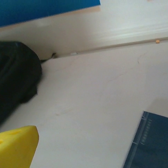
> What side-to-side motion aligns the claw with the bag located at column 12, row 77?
That's 234 millimeters to the left.
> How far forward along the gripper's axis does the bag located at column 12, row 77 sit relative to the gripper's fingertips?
241 millimeters from the fingertips.
